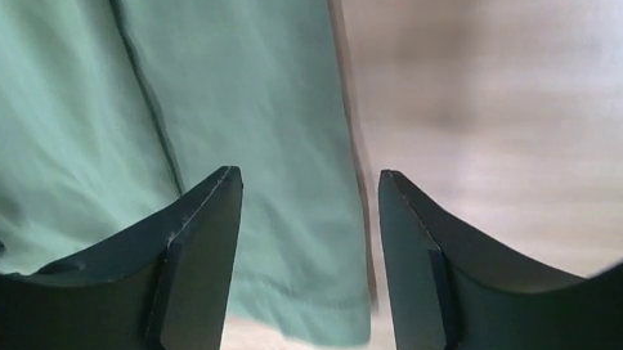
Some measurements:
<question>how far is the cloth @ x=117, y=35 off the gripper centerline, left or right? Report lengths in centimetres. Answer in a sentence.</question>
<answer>I'd say 7.3cm left.</answer>
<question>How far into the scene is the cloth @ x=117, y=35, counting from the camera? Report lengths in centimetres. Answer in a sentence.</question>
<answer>It's roughly 19.2cm from the lens.</answer>
